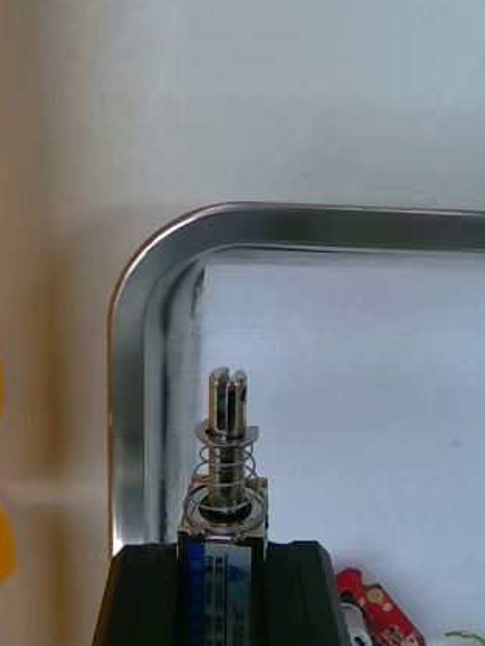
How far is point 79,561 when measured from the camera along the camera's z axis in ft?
0.781

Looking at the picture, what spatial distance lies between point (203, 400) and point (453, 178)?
114 mm

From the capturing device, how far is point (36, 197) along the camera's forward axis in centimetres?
19.1

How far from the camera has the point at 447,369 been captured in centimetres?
22.2

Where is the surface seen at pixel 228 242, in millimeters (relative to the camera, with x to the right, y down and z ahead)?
(-4, -23, 172)

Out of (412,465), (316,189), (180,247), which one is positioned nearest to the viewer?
(180,247)

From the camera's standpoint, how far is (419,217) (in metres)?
0.173

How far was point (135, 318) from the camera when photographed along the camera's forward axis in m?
0.177

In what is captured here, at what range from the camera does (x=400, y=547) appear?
245 millimetres

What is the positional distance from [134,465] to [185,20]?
13.8 cm

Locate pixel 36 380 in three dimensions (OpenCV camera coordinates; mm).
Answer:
(-72, 20, 212)

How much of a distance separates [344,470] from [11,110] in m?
0.170

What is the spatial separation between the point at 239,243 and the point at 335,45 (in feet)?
0.236

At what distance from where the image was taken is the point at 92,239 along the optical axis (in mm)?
197

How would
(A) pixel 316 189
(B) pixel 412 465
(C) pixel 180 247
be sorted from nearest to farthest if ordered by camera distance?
(C) pixel 180 247 < (A) pixel 316 189 < (B) pixel 412 465

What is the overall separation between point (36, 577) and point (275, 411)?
0.373 ft

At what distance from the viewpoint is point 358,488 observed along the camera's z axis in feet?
0.770

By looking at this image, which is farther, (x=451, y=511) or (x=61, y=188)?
(x=451, y=511)

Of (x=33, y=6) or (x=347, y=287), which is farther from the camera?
(x=347, y=287)

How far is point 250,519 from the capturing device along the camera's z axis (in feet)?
0.330

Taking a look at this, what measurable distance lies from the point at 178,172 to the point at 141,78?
0.031 meters

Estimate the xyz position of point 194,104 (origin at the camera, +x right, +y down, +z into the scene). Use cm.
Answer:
(-1.5, -6.9, 18.7)

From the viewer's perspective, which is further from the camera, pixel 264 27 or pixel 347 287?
pixel 347 287
